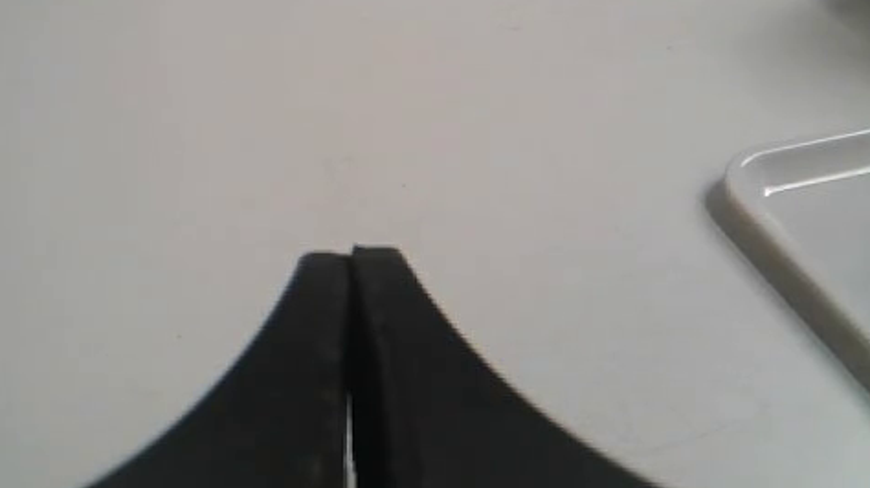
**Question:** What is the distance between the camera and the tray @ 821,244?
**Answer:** 35.3 centimetres

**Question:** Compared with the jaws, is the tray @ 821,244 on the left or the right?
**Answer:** right

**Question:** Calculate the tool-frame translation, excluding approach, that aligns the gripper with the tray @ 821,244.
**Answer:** 18.4 centimetres right; 10.0 centimetres down

